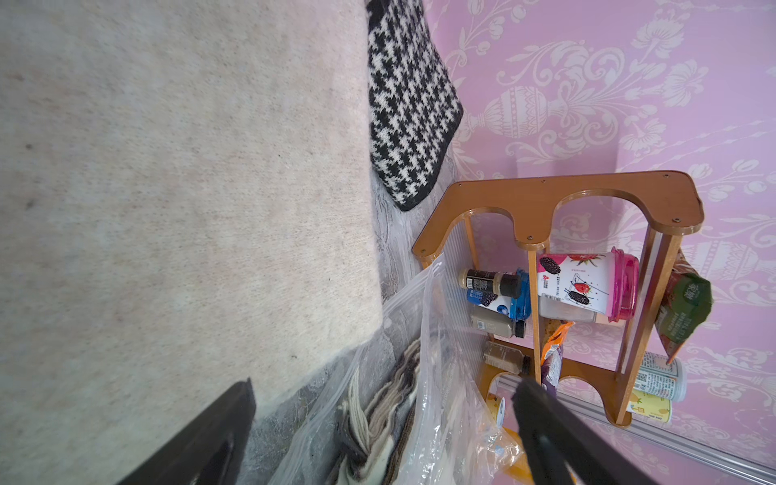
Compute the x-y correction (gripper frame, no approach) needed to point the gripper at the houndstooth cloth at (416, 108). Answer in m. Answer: right by 0.037m / up by 0.071m
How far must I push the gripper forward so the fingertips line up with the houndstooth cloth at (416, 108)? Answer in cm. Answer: 29.0cm
